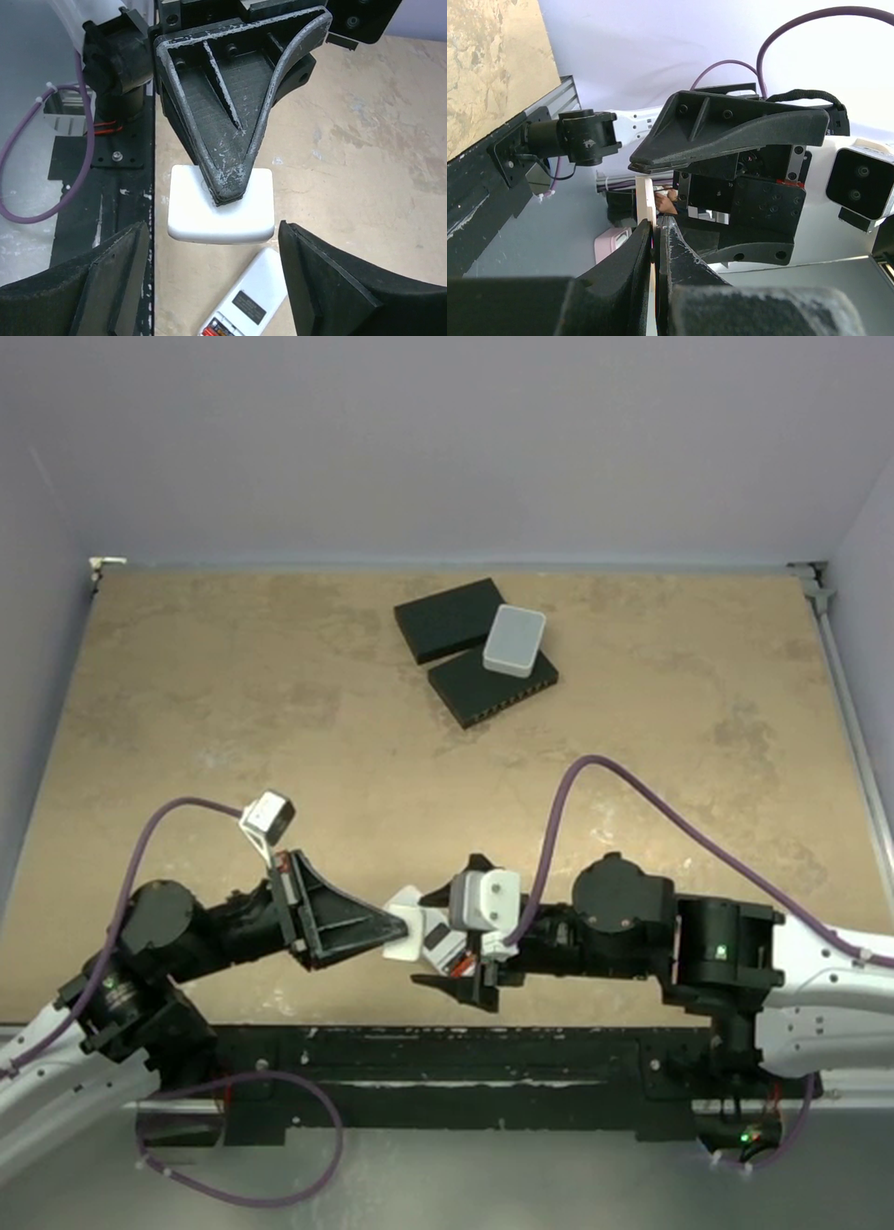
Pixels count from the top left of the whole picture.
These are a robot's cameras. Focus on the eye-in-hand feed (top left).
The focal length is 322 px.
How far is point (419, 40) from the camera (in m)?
0.73
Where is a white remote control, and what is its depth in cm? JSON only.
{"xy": [261, 281], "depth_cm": 36.8}
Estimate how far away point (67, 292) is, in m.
0.07
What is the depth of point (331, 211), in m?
0.45
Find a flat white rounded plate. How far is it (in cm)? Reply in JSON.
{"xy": [220, 216], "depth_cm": 14.4}
